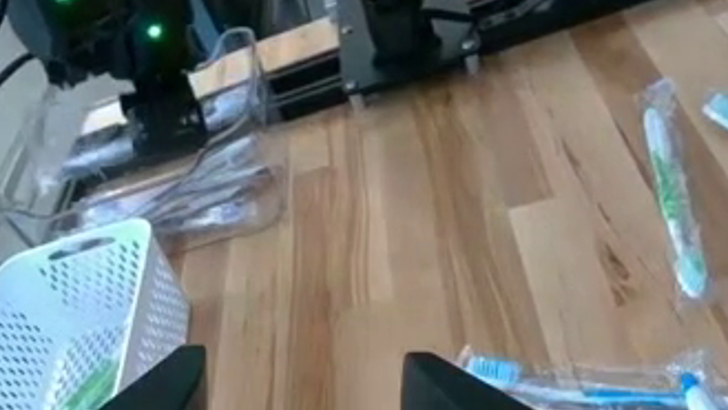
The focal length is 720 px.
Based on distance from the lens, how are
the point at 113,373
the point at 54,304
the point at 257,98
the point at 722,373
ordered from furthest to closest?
the point at 257,98 → the point at 54,304 → the point at 113,373 → the point at 722,373

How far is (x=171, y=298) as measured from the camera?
20.61 inches

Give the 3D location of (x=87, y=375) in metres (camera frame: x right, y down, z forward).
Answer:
(-0.216, 0.133, 0.526)

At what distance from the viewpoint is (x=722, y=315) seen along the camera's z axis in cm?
42.3

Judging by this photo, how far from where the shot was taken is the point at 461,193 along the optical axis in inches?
22.15

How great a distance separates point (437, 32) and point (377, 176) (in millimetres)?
164

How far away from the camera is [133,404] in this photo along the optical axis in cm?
8.0

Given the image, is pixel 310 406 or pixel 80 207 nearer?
pixel 310 406

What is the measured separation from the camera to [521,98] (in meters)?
0.624

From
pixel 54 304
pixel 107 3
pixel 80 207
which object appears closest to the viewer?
pixel 107 3

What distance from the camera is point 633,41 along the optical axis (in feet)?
2.072

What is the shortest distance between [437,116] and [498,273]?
0.195 meters

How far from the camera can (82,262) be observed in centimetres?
54.3

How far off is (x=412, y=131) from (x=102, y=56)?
27.0 centimetres

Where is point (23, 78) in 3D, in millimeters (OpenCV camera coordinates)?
(-1744, -657, 3511)

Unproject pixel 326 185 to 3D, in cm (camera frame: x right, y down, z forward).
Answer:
(-3.4, -1.6, 62.2)

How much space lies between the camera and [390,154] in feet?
2.050

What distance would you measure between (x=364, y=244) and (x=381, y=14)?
0.228 metres

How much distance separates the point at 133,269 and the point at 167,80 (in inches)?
5.78

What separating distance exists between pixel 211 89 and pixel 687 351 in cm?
53.1

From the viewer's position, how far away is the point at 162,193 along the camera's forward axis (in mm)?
631

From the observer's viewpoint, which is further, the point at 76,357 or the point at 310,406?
the point at 76,357

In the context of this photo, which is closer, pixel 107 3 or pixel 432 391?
pixel 432 391
